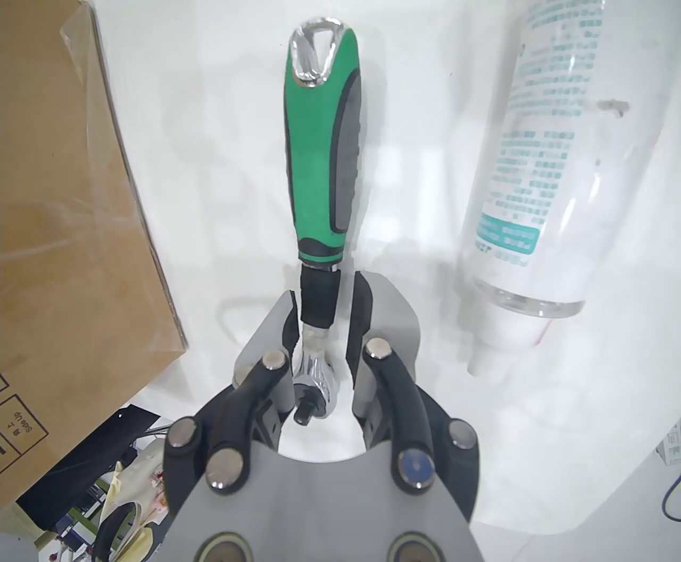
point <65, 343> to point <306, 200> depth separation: 5 centimeters
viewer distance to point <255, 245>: 15 centimeters
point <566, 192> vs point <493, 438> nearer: Point <566, 192>
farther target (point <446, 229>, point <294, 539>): Point <446, 229>
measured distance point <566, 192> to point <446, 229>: 5 centimeters
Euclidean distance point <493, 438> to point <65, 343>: 26 centimeters
